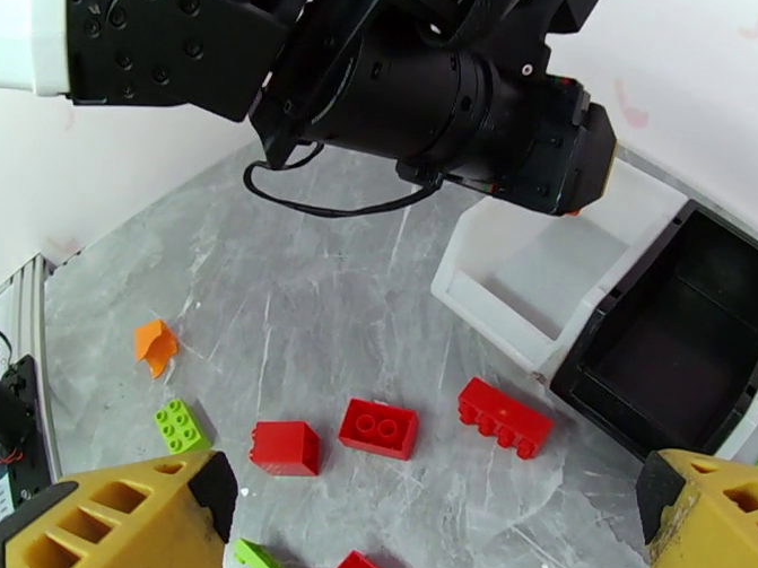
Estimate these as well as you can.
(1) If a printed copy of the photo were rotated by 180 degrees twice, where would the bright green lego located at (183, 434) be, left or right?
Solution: left
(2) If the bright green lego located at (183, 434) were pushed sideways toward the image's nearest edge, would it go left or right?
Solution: left
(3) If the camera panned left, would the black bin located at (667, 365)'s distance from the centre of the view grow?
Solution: yes
